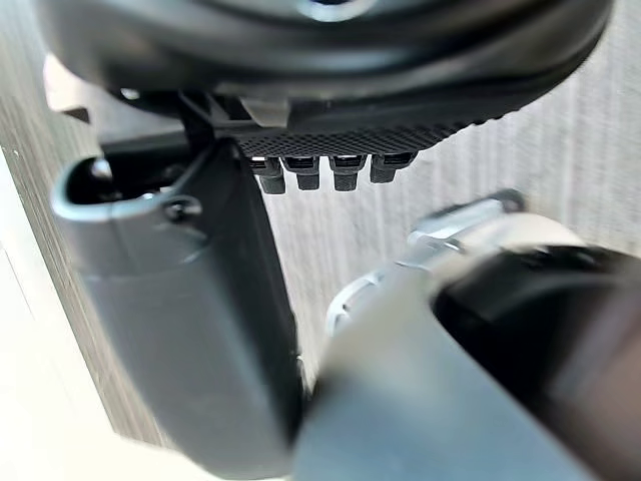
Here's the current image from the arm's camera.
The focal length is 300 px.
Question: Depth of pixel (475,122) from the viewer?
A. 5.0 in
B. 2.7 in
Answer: B

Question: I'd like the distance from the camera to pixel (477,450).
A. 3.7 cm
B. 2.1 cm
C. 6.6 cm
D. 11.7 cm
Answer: C

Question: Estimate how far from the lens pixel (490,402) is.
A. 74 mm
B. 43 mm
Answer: A

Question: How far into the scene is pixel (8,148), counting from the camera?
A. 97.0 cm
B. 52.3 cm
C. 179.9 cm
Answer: A

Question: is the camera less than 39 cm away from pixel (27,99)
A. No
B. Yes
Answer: A

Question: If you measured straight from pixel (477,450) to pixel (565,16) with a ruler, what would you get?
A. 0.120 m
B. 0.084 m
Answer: B

